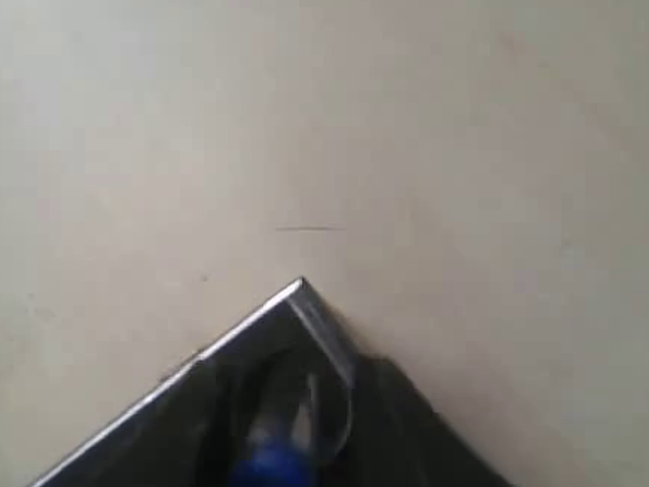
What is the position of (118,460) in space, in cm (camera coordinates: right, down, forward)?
(-2.3, 2.5, 8.4)

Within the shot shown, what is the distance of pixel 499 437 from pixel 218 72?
0.143m

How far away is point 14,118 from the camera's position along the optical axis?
9.59 inches

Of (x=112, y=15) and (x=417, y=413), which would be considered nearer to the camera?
(x=417, y=413)

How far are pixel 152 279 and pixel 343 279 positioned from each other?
60 millimetres

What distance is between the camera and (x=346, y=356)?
13.5 cm

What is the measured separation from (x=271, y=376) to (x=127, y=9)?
164 mm

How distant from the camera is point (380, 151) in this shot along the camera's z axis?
23.2 centimetres

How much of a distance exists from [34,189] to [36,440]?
0.079 m

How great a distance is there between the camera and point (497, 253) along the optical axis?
22.4cm

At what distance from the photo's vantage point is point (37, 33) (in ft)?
0.815

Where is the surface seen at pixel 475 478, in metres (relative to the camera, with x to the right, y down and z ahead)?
(0.017, 0.026, 0.084)

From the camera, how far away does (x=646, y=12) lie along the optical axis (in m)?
0.233

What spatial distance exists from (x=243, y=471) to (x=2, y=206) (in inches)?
7.00

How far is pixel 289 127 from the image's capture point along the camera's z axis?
0.773 ft

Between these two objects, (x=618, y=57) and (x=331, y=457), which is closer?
(x=331, y=457)

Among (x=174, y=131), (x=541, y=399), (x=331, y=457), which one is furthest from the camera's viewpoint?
(x=174, y=131)

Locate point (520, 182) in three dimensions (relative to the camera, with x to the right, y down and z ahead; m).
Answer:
(0.060, -0.019, 0.227)

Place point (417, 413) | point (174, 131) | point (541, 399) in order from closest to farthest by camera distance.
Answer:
point (417, 413) → point (541, 399) → point (174, 131)

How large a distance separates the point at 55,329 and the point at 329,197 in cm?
9.6

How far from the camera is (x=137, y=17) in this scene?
24.7 centimetres

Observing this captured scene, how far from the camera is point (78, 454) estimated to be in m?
0.137
